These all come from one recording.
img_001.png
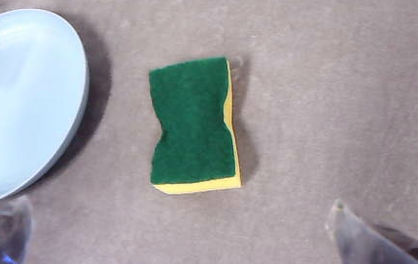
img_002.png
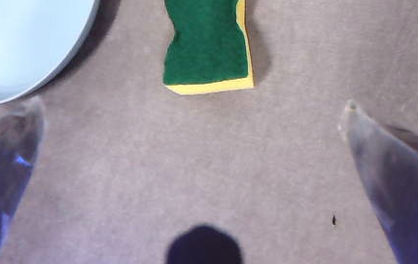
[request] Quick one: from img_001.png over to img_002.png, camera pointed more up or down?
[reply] Down.
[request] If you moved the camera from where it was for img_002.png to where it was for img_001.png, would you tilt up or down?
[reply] Up.
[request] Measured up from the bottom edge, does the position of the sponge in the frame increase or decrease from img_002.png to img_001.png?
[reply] Decrease.
